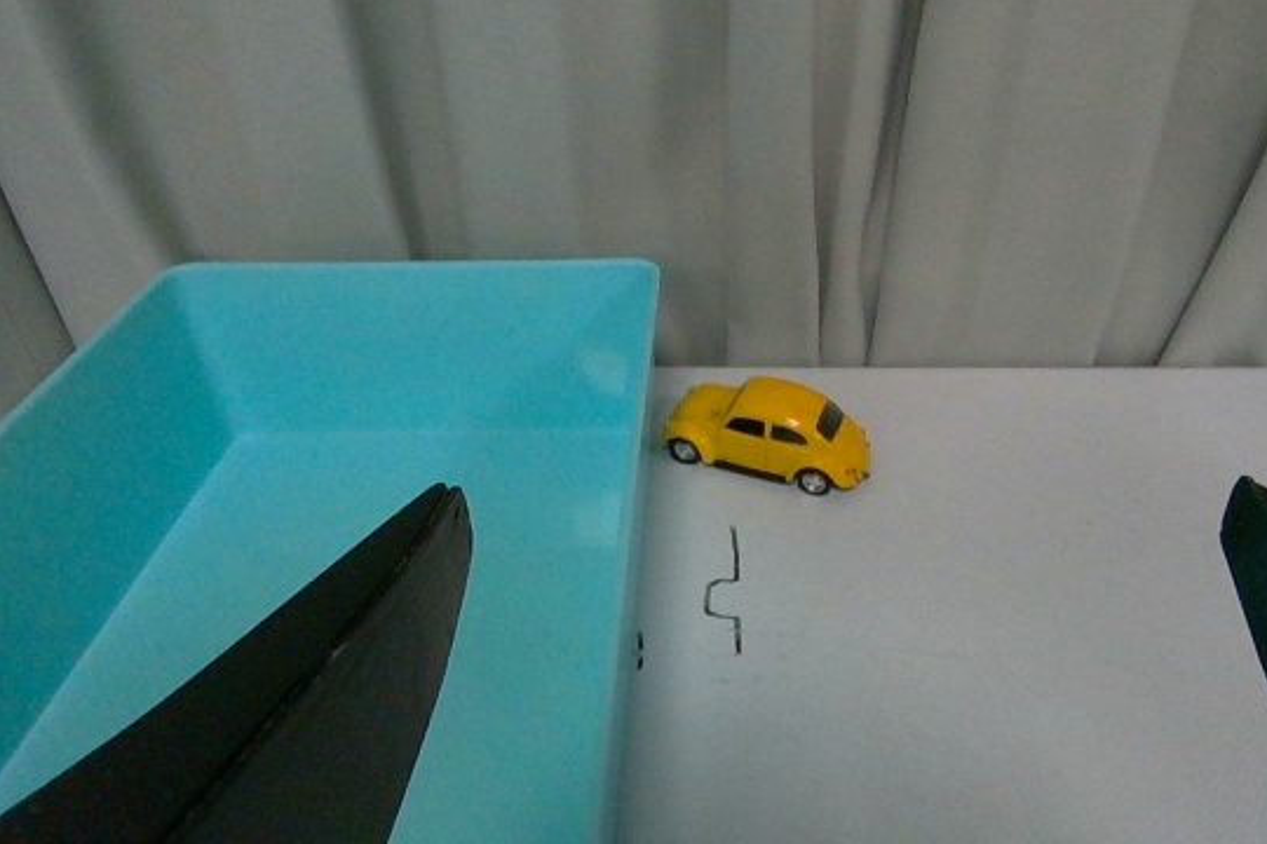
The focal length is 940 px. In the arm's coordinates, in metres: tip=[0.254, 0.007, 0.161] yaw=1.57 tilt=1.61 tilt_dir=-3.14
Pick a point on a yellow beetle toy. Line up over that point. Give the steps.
Yellow beetle toy: pixel (770, 439)
Where the gripper would land: below the picture
Error right in the picture ≈ 0.007 m
Error up in the picture ≈ 0.296 m
Picture right, in the arm's axes = (cos(yaw), sin(yaw)) = (cos(1.57), sin(1.57)) = (0.001, 1.000)
Picture up, in the arm's axes = (-sin(yaw), cos(yaw)) = (-1.000, 0.001)
Move = error right · picture right + error up · picture up = 0.007 · (0.001, 1.000) + 0.296 · (-1.000, 0.001) = (-0.296, 0.007) m
New position = tip + move = (0.254, 0.007) + (-0.296, 0.007) = (-0.042, 0.014) m
Length of the move = √((-0.296)² + 0.007²) = 0.296 m
Lined up before moving (within 0.02 m)? 0.296 ≥ 0.02, so no
